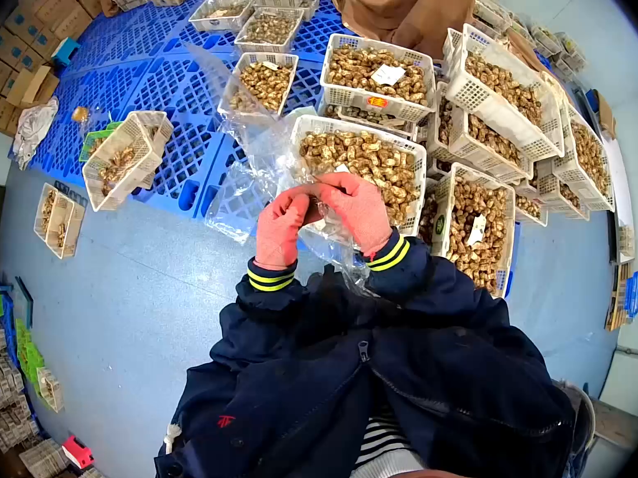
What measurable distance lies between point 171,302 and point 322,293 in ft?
3.81

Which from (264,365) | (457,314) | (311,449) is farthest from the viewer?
(457,314)

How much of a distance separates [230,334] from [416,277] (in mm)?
261

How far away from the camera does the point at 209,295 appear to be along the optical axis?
1.30 m

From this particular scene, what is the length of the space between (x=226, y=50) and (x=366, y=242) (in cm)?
173.0

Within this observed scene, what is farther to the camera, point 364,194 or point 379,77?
point 379,77

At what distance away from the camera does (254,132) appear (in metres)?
1.19

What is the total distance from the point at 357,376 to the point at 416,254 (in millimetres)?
179

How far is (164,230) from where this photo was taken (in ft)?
4.31

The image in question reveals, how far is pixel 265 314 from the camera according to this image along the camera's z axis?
0.33 m

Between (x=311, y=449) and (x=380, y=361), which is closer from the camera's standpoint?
(x=311, y=449)

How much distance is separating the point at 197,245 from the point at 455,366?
54.87 inches

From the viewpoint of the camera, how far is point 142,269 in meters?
1.29

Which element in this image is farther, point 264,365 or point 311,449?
point 264,365

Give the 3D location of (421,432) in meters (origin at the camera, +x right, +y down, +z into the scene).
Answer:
(0.081, 0.148, 0.140)

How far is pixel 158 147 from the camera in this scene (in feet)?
3.82

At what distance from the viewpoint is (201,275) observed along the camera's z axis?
1.31 metres

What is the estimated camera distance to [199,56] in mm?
1326

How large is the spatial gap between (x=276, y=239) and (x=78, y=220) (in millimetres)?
1937

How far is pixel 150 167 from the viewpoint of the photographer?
1048 mm

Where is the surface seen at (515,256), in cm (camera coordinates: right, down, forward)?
(134.3, 11.9, 134.6)

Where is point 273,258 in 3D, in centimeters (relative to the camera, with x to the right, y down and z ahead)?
(-6.0, 2.6, 32.8)

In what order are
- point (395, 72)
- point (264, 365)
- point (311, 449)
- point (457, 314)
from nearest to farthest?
point (311, 449)
point (264, 365)
point (457, 314)
point (395, 72)
